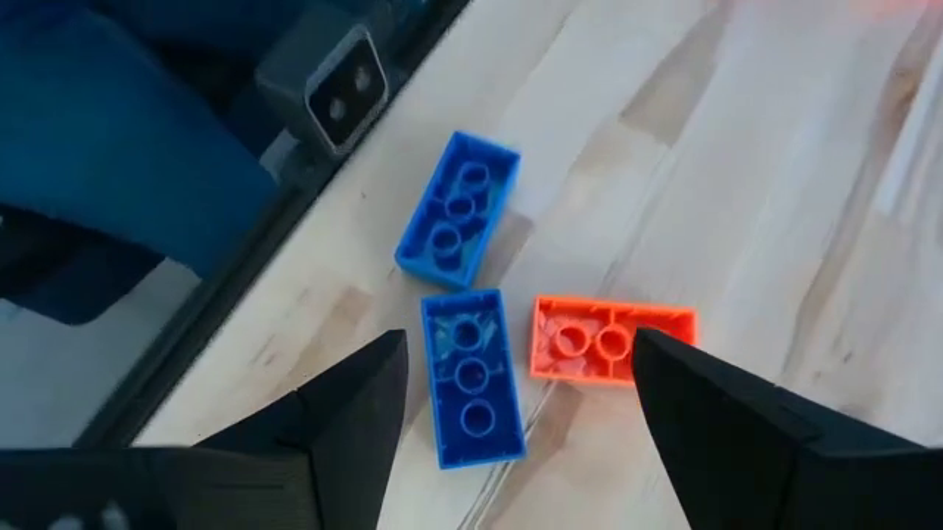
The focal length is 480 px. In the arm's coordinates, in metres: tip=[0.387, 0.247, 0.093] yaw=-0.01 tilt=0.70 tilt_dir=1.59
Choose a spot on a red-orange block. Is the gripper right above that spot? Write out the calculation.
Red-orange block: pixel (584, 329)
Spot straight below the gripper: (512, 381)
Offset right in the picture ≈ 0.029 m
Offset up in the picture ≈ 0.020 m
Picture right, in the arm's axes = (cos(yaw), sin(yaw)) = (cos(-0.01), sin(-0.01)) = (1.000, -0.010)
Picture up, in the arm's axes = (-sin(yaw), cos(yaw)) = (0.010, 1.000)
Move = offset right × picture right + offset up × picture up = 0.029 × (1.000, -0.010) + 0.020 × (0.010, 1.000) = (0.029, 0.020) m
Target = tip + move = (0.387, 0.247) + (0.029, 0.020) = (0.416, 0.267) m
Length of the move = √(0.029² + 0.020²) = 0.035 m
Lined up (within 0.02 m)? 0.035 ≥ 0.02, so no
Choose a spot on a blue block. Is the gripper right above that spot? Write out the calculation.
Blue block: pixel (479, 433)
Spot straight below the gripper: (512, 381)
Offset right in the picture ≈ -0.013 m
Offset up in the picture ≈ -0.019 m
Picture right, in the arm's axes = (cos(yaw), sin(yaw)) = (cos(-0.01), sin(-0.01)) = (1.000, -0.010)
Picture up, in the arm's axes = (-sin(yaw), cos(yaw)) = (0.010, 1.000)
Move = offset right × picture right + offset up × picture up = -0.013 × (1.000, -0.010) + (-0.019) × (0.010, 1.000) = (-0.013, -0.019) m
Target = tip + move = (0.387, 0.247) + (-0.013, -0.019) = (0.374, 0.228) m
Length of the move = √((-0.013)² + (-0.019)²) = 0.023 m
Lined up (within 0.02 m)? 0.023 ≥ 0.02, so no
